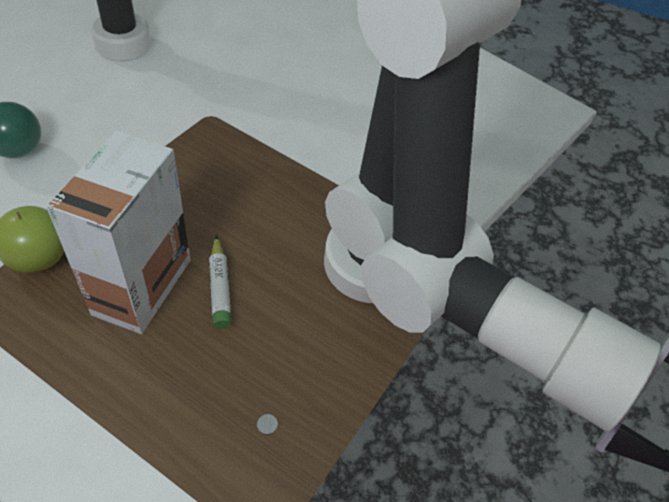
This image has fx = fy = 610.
Depth estimate for the ball @ (9, 129), please. Give it in millimetres. Number only. 708
Is the marker @ (220, 287) in excess of 400mm from the lens? Yes.
What depth would a depth sensor at the camera report for the point at (626, 312)? Give it in millimetres. Number only. 1565
Check if the point at (198, 260) is closer to camera than the box @ (123, 229). No.
For this image, determine the depth of the point at (581, 29). Give it in millimetres. Number only. 2389
